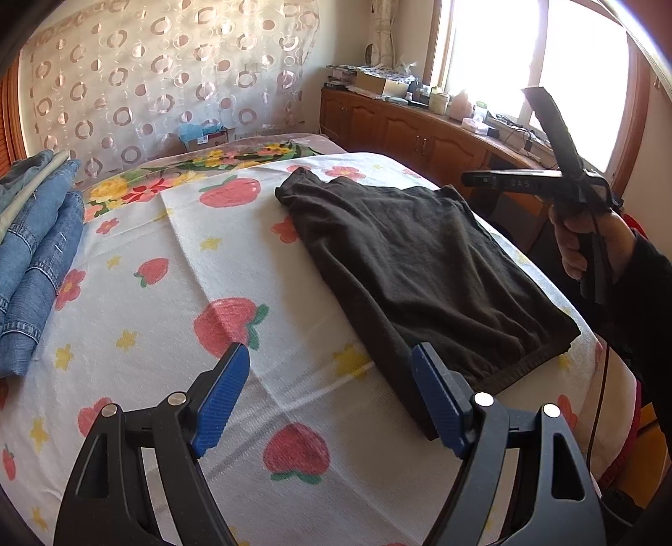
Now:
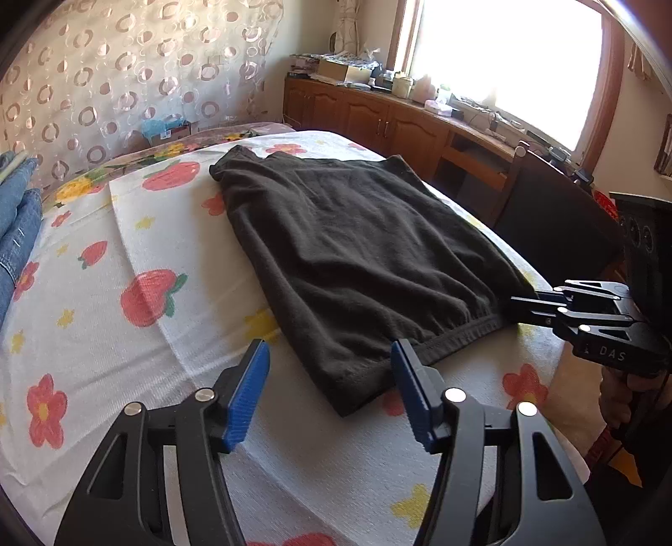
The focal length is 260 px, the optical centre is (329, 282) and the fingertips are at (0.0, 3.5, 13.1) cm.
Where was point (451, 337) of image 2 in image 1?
[511, 371]
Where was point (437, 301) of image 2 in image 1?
[502, 342]
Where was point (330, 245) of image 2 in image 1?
[408, 284]
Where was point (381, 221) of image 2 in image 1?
[447, 258]
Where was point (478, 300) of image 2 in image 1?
[530, 337]
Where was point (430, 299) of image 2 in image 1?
[497, 340]
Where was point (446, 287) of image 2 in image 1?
[503, 325]
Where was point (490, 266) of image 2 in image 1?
[538, 304]
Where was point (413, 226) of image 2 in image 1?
[473, 263]
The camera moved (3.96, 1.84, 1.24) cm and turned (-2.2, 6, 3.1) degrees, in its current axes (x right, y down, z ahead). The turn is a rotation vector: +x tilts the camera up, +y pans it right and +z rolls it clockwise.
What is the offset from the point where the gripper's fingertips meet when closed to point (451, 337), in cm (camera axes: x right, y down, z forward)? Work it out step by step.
Match in image 1: (511, 371)
Lens distortion: too large to triangulate
Depth ≈ 15.0 cm
Right of the camera ≈ 7.8 cm
Down from the camera ≈ 3.5 cm
Offset = (right, down, depth) − fingertips = (7.8, 3.5, 15.0) − (0.0, 3.5, 13.1) = (7.8, 0.0, 1.9) cm
If I closed now, would that point be between the fingertips? no
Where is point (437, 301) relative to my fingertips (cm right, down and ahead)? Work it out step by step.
Match in image 1: (502, 342)
Lens distortion: too large to triangulate
Depth ≈ 15.9 cm
Right of the camera ≈ 7.1 cm
Down from the camera ≈ 1.2 cm
Offset = (right, down, depth) − fingertips = (7.1, 1.2, 15.9) − (0.0, 3.5, 13.1) = (7.1, -2.3, 2.8) cm
If I closed now, would that point be between the fingertips? no
